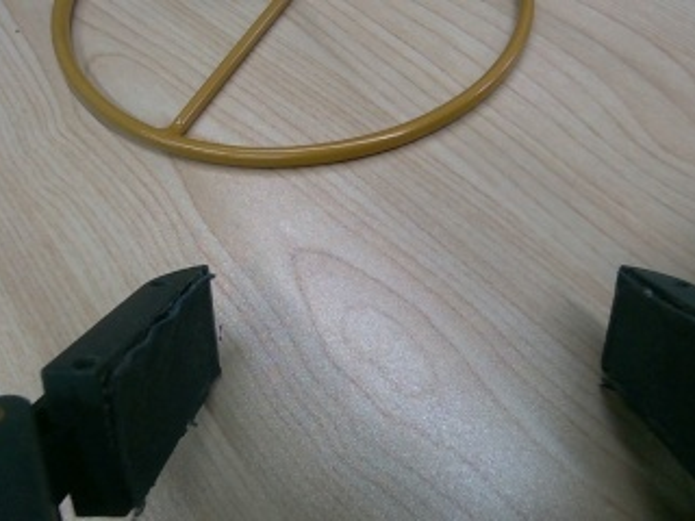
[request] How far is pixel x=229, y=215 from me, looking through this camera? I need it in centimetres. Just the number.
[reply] 12.0
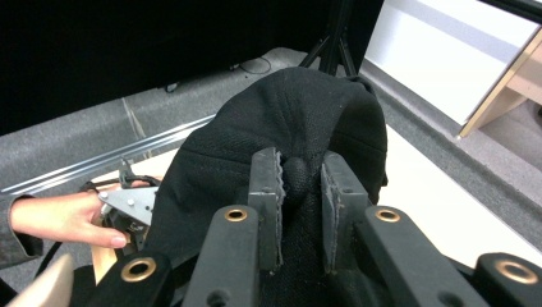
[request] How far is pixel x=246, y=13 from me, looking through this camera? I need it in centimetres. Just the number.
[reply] 148.6
